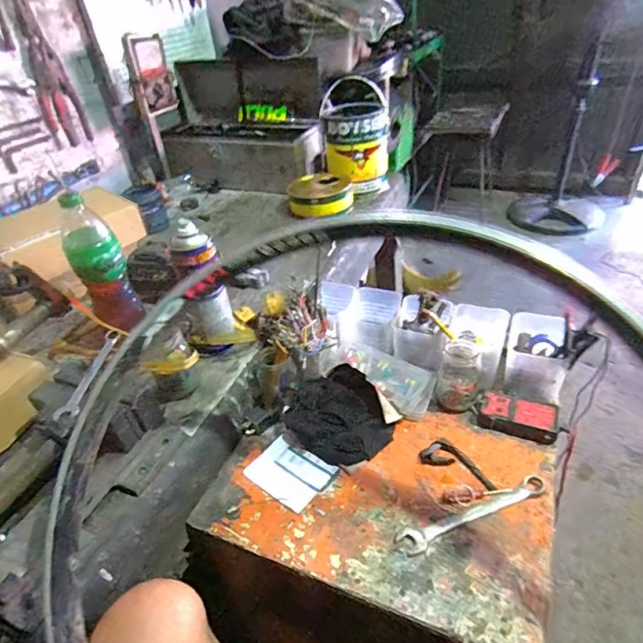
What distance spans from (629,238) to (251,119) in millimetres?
1652

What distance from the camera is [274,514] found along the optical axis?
59.3 cm

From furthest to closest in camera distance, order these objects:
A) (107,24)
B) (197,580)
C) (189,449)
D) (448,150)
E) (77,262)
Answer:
(448,150) → (107,24) → (197,580) → (77,262) → (189,449)

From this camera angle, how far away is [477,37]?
2.105 meters

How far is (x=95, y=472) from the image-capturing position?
529 mm

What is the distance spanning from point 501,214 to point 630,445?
1.275 meters

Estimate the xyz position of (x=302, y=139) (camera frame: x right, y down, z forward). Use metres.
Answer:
(-0.053, -0.495, 1.218)

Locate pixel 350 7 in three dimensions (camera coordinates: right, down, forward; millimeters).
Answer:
(80, -859, 1228)

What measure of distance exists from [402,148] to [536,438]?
144.0 cm

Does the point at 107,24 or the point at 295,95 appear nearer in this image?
the point at 107,24

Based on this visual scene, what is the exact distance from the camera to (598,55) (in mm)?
1748

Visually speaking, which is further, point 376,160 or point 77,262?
point 376,160

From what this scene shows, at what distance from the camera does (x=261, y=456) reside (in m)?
0.664

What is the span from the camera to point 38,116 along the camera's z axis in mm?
1010

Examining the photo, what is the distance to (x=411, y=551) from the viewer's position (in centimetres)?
53.8

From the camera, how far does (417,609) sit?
0.490 m

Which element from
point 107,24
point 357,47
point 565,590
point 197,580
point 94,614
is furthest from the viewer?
point 357,47

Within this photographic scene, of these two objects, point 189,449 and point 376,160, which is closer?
point 189,449

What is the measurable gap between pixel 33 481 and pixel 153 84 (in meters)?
0.998

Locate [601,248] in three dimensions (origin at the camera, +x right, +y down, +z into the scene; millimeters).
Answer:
(1161, -302, 1864)

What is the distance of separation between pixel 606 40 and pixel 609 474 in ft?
5.283

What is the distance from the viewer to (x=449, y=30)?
2.109 metres

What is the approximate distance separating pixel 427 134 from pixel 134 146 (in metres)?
1.329
